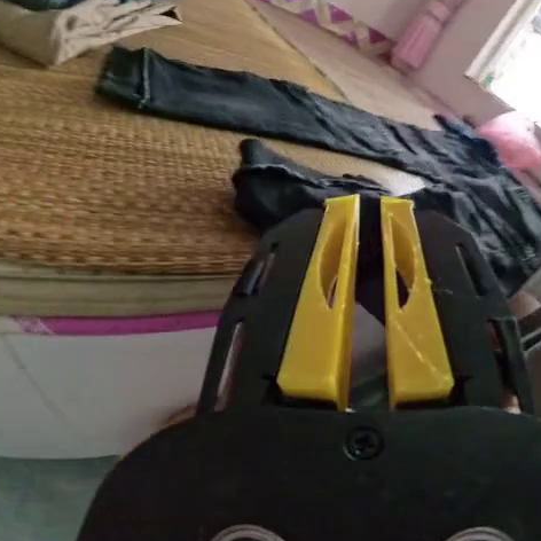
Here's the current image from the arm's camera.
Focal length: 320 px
Q: Depth reading at the spot at (518, 139)? [feet]
A: 4.7 feet
Q: From where this photo was taken, how far away is the spot at (103, 287)? [feet]
A: 0.8 feet
Q: Depth of the spot at (339, 0) from the viewer? [feet]
A: 7.7 feet
Q: The spot at (434, 18) is how far from the spot at (398, 36)? [feet]
A: 1.8 feet
Q: What's the as-the-crow-flies distance from the spot at (518, 139) to the spot at (368, 93)? [feet]
A: 3.8 feet
Q: camera to the spot at (283, 47) distance pls
[feet]
A: 3.4 feet
Q: Tell me the distance between the spot at (103, 287) and the spot at (339, 0). [feet]
A: 11.1 feet
Q: camera to the spot at (368, 93) distance pls
[feet]
A: 3.8 feet
